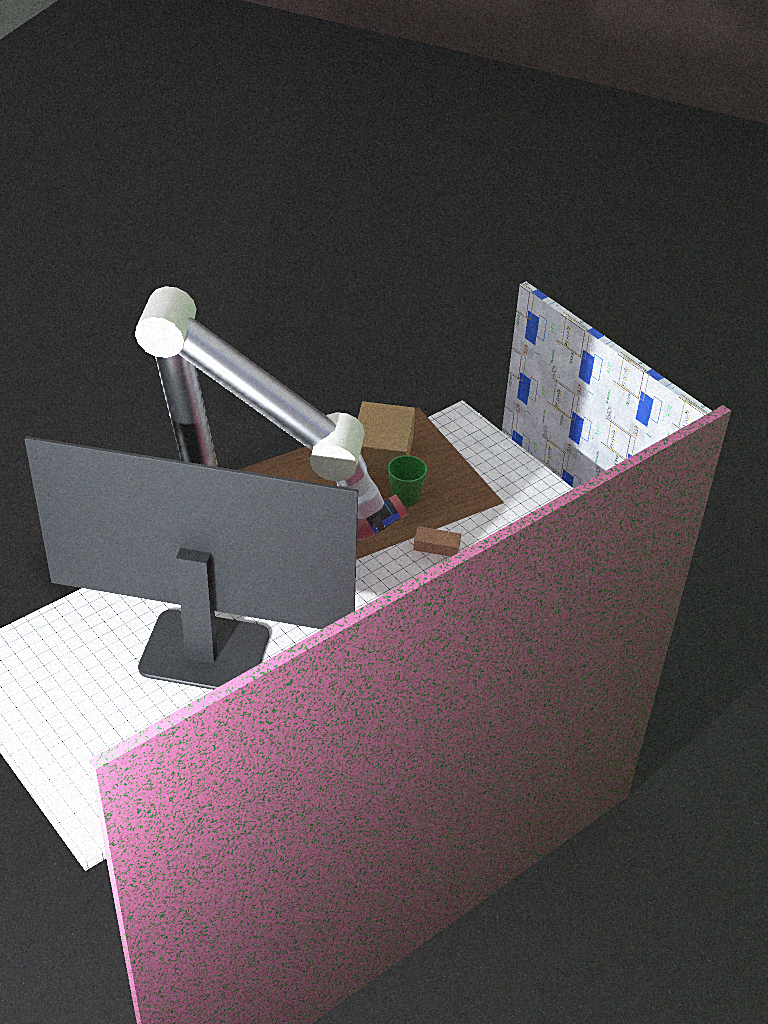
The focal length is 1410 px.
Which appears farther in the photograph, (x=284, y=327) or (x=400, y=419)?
(x=284, y=327)

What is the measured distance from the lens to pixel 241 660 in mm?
2649

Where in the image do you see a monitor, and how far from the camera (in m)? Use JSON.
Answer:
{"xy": [197, 550], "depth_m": 2.476}

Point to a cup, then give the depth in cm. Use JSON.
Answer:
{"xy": [407, 478], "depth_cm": 300.1}

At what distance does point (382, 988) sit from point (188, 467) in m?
1.333

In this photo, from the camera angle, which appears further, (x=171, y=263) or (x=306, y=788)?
(x=171, y=263)

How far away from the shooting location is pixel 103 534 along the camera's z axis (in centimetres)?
249.5

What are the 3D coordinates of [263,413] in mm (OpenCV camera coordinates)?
(-204, -167, 2394)

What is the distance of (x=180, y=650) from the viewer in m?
2.662

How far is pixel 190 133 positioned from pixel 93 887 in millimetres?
3375

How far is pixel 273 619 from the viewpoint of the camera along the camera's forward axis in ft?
8.407

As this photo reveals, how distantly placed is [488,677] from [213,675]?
1.670ft

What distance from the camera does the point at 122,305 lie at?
187.60 inches

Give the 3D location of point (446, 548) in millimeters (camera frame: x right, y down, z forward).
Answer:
(127, 74, 2862)

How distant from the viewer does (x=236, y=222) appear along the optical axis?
5155 millimetres

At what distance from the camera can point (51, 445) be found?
2.368 m

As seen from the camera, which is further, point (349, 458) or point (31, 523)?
point (31, 523)

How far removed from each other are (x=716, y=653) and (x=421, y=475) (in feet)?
3.943

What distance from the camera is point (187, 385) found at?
2.410 m
